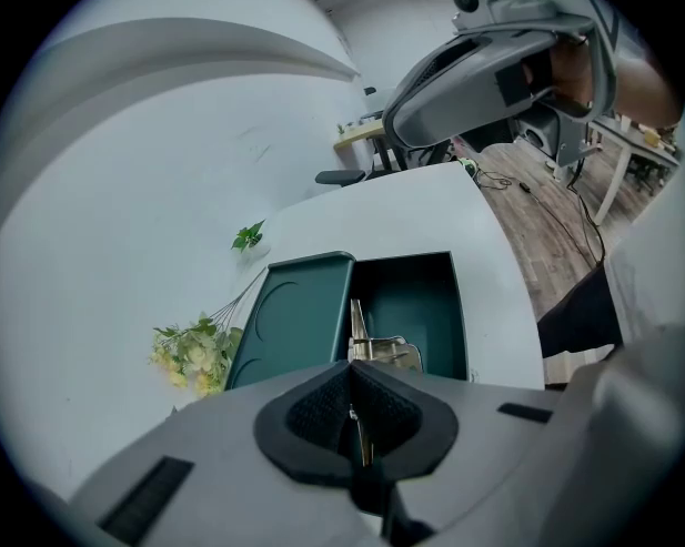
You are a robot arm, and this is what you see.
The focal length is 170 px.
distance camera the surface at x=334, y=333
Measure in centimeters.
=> The depth is 15 centimeters.
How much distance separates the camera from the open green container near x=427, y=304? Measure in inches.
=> It's roughly 7 inches from the lens.
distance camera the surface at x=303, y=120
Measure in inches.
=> I'd estimate 30 inches.
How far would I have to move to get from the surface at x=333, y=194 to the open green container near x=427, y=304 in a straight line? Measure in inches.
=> The distance is about 16 inches.
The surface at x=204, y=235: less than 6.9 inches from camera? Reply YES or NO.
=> NO.
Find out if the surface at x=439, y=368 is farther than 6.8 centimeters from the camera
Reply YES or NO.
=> YES.
